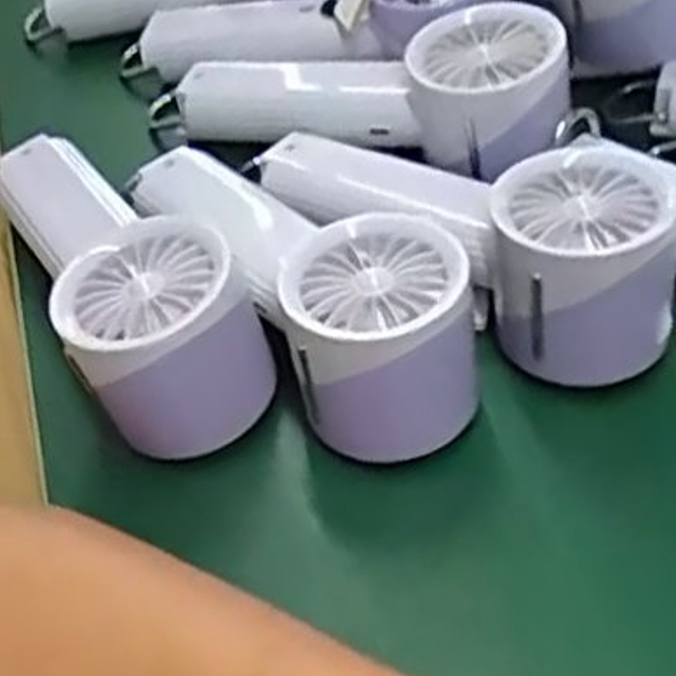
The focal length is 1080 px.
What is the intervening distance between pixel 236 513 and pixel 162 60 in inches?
9.31

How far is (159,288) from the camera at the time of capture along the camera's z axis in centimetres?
36.1

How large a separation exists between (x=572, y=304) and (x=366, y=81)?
155mm

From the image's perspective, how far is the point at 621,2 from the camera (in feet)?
1.430

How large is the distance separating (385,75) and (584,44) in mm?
89

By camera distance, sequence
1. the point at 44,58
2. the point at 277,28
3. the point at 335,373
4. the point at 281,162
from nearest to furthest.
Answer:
the point at 335,373 → the point at 281,162 → the point at 277,28 → the point at 44,58

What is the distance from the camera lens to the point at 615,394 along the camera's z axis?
393 mm

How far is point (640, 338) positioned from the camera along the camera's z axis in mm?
374

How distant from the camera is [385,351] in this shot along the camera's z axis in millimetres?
334

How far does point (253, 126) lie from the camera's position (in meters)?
0.477

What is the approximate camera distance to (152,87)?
1.742 ft

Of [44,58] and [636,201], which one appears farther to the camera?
[44,58]

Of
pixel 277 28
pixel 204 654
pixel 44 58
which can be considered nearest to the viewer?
pixel 204 654

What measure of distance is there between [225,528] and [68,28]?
284mm

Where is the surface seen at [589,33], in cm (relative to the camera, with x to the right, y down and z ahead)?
(10.7, -12.9, 45.4)

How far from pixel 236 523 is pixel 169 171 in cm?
14.9

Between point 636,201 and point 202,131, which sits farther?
point 202,131

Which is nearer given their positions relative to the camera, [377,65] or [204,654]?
[204,654]

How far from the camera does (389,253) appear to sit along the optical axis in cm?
36.4

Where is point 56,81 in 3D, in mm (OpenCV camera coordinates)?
(-154, -141, 582)

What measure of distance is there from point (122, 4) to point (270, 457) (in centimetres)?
27.2

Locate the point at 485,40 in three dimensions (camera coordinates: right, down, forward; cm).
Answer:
(5.9, -12.0, 43.1)

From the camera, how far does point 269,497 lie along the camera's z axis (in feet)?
1.300
